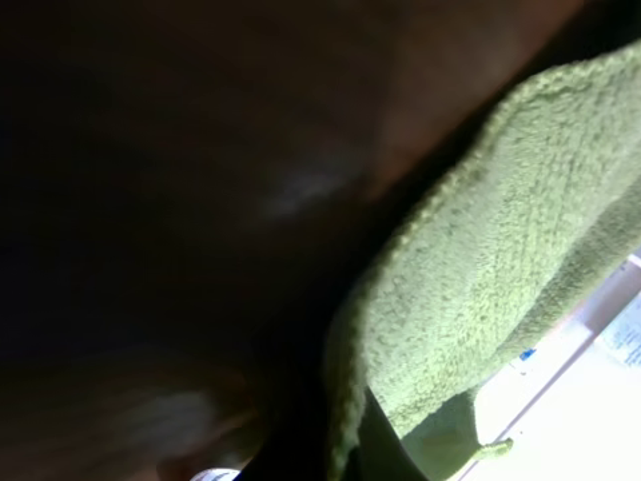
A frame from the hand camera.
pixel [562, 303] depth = 22.4 cm
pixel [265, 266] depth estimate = 6.9 cm
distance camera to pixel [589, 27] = 8.3 cm
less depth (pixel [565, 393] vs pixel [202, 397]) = Pixel [202, 397]
